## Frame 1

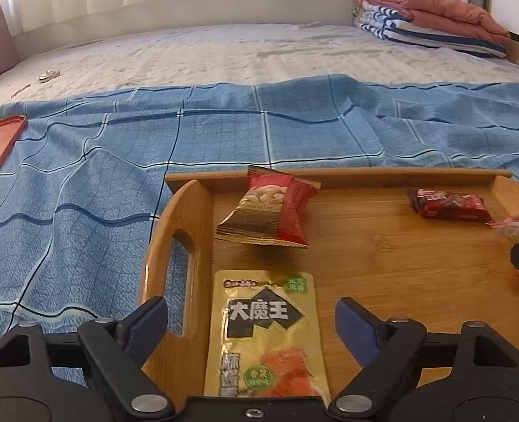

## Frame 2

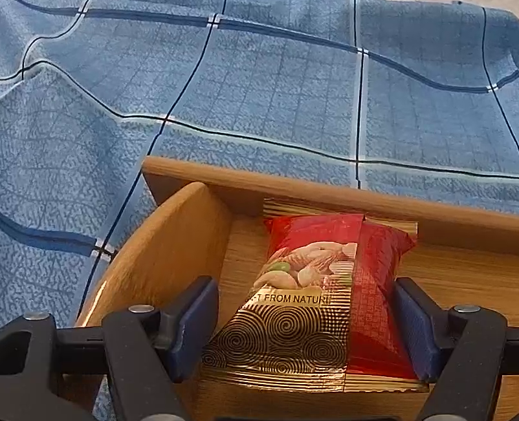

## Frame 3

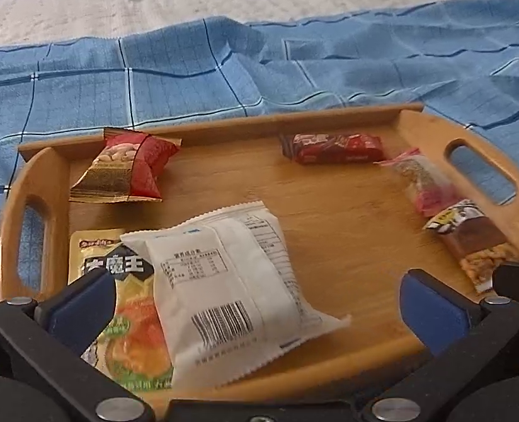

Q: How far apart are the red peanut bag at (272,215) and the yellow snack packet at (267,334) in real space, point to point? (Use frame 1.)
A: around 8.1 cm
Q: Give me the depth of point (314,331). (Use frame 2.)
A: around 13.1 cm
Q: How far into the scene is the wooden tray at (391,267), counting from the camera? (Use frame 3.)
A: around 28.8 cm
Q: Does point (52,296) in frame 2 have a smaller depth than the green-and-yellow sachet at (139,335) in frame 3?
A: yes
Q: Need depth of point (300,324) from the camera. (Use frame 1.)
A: around 19.7 cm
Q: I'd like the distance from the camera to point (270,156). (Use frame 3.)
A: around 38.0 cm
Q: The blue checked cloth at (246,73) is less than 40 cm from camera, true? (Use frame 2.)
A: yes
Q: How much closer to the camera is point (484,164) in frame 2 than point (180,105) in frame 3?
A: 19.3 cm
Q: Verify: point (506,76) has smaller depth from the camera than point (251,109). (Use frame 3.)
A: no
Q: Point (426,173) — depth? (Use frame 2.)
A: around 25.3 cm
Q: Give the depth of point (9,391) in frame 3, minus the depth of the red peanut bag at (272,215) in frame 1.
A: -17.3 cm
